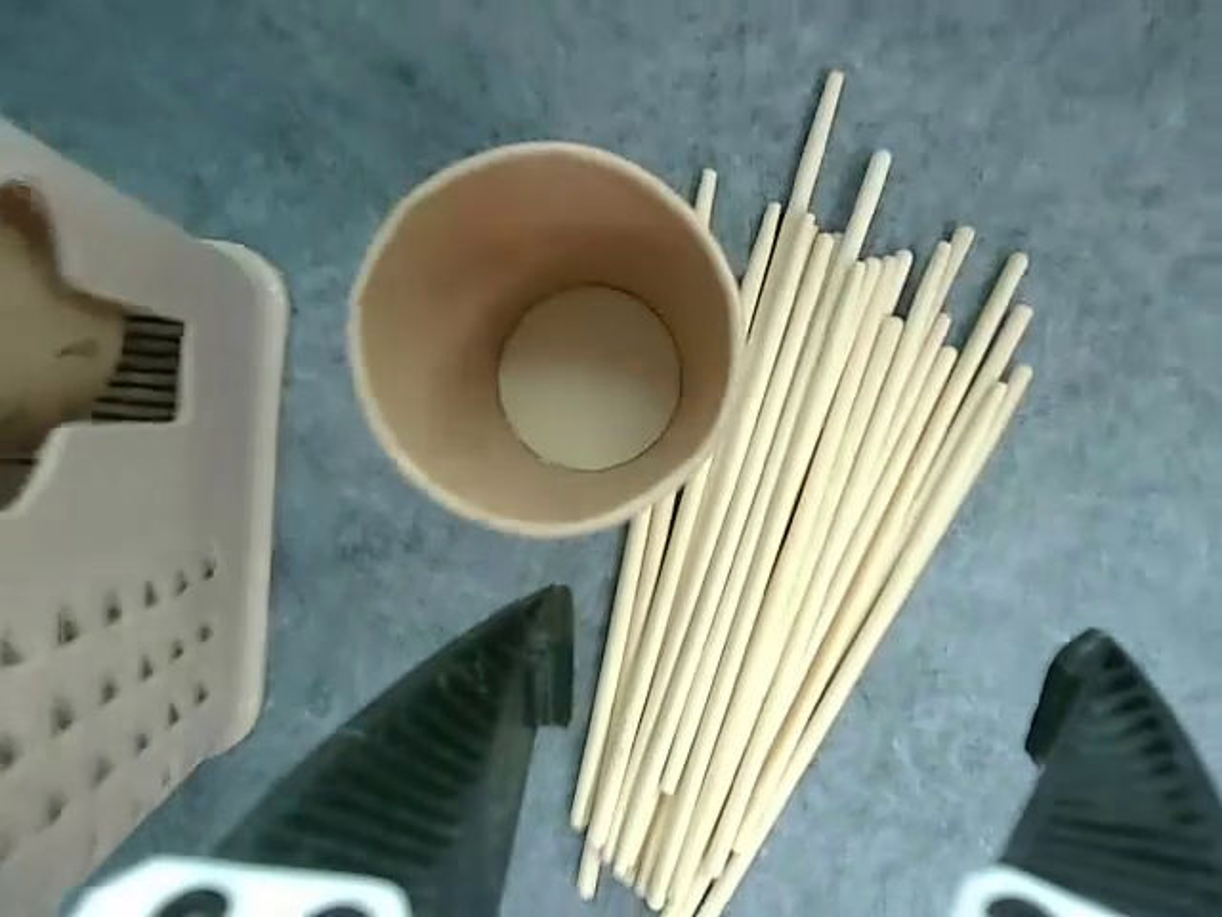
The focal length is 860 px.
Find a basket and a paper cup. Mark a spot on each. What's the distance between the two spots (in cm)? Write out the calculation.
Basket: pixel (138, 511), depth ~ 17.4 cm
Paper cup: pixel (545, 333), depth ~ 25.1 cm
Gap in the image plane ~ 8.8 cm
Depth gap = 25.1 - 17.4 = 7.7 cm
Straight-line distance = sqrt(gap in the image plane**2 + depth gap**2) = sqrt(8.8**2 + 7.7**2) = 11.7 cm
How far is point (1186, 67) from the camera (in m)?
0.266
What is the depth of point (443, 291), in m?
0.192
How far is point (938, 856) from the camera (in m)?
0.260
